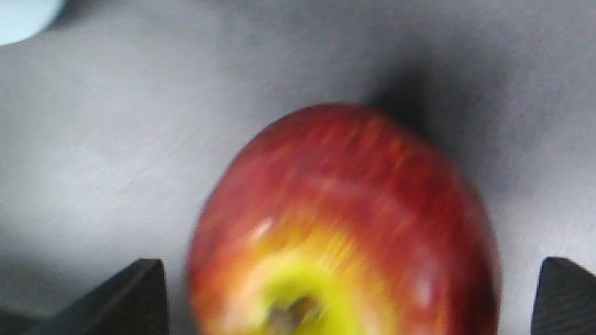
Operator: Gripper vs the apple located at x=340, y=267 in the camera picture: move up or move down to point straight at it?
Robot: up
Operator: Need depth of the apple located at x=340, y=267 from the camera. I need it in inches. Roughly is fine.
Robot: 4 inches
